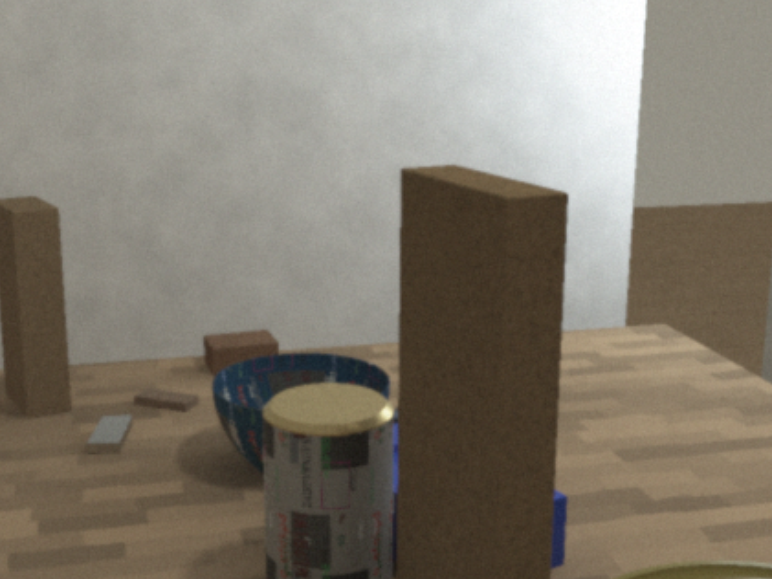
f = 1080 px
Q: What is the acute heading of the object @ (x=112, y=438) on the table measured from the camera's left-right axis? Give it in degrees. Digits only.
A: 87
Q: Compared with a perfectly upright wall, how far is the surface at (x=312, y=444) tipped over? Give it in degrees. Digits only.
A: 1
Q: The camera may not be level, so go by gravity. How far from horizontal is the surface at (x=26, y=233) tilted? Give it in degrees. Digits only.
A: 90
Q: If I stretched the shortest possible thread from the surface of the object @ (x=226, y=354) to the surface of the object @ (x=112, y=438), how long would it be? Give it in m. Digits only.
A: 0.13
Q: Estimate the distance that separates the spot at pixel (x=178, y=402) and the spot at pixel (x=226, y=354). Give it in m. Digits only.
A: 0.10
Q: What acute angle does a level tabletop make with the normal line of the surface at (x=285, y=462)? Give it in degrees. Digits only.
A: 0
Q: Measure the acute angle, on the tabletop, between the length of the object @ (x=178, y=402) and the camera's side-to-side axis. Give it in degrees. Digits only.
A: 20
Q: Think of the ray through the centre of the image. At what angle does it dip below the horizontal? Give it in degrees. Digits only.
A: 15
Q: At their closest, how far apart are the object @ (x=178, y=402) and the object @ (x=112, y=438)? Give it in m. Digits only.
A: 0.04
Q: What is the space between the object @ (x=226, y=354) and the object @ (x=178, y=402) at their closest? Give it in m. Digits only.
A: 0.07
